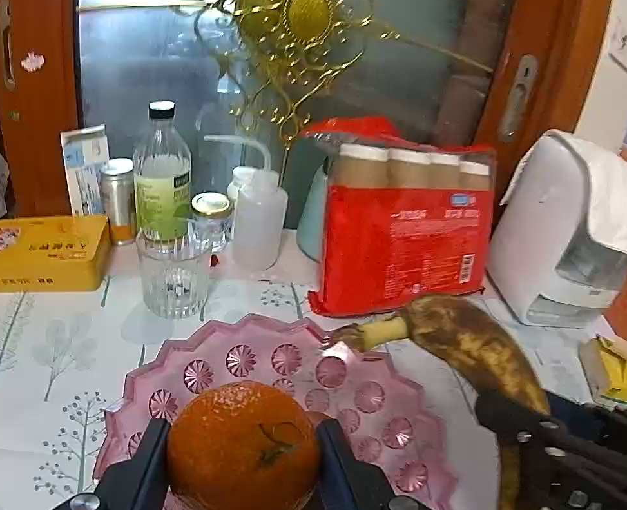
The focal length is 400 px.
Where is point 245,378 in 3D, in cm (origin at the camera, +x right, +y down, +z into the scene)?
(-6.1, 11.2, 34.3)

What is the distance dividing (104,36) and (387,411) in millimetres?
564

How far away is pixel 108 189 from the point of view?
45.9cm

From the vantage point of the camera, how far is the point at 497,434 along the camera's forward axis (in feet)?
0.525

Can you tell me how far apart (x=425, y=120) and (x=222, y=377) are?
19.68 inches

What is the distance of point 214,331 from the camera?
33.4 centimetres

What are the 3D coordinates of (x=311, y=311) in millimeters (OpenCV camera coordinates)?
(-2, 69, 482)

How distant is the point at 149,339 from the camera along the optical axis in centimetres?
38.9

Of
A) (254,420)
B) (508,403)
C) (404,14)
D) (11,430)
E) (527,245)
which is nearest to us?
(254,420)

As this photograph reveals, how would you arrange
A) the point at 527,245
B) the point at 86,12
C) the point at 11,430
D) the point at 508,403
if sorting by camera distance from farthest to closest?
the point at 527,245, the point at 86,12, the point at 11,430, the point at 508,403

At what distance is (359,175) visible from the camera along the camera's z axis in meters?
0.423

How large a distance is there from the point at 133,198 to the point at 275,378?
1.000 feet

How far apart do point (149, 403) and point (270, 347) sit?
12.3 centimetres

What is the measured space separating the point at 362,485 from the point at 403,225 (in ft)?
1.294

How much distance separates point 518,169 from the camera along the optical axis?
57.4 centimetres

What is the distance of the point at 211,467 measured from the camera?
0.276ft

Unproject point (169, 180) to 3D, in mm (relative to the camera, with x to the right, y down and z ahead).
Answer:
(-167, -93, 449)

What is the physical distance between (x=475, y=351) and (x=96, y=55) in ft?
1.806

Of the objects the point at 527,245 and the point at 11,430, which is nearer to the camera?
the point at 11,430

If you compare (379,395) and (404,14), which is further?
(404,14)

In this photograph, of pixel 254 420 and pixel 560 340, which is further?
pixel 560 340

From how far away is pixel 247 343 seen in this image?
350 millimetres

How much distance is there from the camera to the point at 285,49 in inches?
19.24
